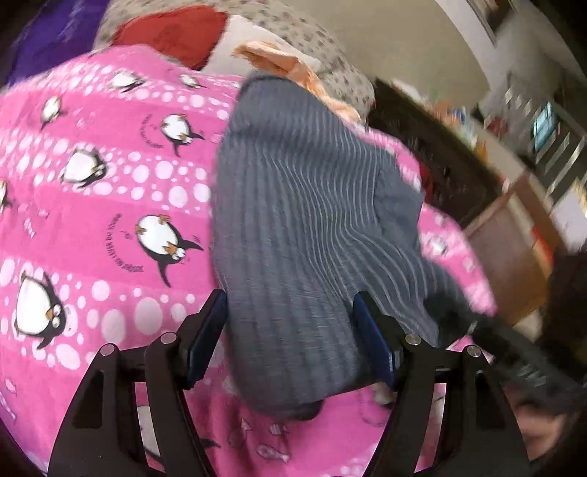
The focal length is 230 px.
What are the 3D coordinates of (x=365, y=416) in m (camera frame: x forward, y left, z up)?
(0.145, -0.066, -0.155)

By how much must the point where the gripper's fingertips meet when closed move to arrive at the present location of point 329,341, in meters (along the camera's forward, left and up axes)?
(-0.030, -0.019, -0.014)

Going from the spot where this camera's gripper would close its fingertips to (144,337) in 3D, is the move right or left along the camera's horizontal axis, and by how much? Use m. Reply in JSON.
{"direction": "left", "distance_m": 0.092}

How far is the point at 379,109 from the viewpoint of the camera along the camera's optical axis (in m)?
1.078

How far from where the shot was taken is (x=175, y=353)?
6.8 cm

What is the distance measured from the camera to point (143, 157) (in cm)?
18.1

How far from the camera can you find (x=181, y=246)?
161 mm

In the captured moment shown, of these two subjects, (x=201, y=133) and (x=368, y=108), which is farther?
(x=368, y=108)

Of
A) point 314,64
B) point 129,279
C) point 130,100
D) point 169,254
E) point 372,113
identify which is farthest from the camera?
point 372,113

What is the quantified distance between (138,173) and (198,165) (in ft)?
0.207

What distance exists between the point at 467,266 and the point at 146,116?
645 millimetres

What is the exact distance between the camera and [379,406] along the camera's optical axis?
0.158 metres

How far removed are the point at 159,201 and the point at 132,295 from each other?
87 millimetres

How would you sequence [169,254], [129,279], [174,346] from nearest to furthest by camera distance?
[174,346], [129,279], [169,254]

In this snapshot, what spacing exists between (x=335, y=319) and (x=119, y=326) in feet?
0.435

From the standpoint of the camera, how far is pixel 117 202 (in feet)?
0.489

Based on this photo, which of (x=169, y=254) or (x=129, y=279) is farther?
(x=169, y=254)

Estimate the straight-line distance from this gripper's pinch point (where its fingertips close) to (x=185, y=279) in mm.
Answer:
78

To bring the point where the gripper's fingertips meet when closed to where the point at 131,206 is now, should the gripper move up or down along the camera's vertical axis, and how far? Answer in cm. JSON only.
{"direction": "up", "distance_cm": 6.3}

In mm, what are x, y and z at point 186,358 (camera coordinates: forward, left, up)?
(67, 37, -42)

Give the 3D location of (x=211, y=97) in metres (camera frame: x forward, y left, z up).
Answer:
(0.258, 0.112, 0.201)

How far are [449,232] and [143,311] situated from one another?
597 millimetres

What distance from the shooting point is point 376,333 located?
3.29 inches

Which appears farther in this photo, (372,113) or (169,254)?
(372,113)

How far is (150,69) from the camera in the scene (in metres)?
0.209

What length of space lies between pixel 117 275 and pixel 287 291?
4.66 inches

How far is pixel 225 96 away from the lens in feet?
0.922
